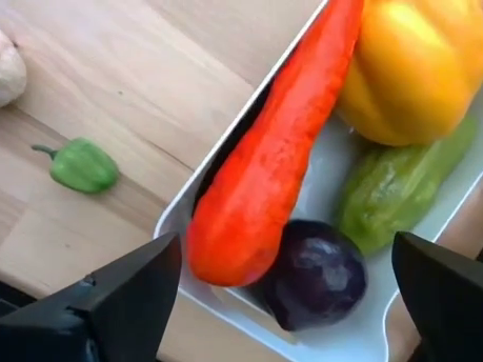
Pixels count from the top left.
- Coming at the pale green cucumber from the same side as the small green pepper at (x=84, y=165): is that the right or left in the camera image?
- left
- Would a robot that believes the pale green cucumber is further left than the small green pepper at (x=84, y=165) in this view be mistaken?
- yes
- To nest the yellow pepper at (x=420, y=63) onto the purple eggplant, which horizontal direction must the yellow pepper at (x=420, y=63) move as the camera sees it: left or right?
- left
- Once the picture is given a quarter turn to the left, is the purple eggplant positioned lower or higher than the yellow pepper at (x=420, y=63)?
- lower
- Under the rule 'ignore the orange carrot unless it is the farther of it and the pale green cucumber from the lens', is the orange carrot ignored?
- yes
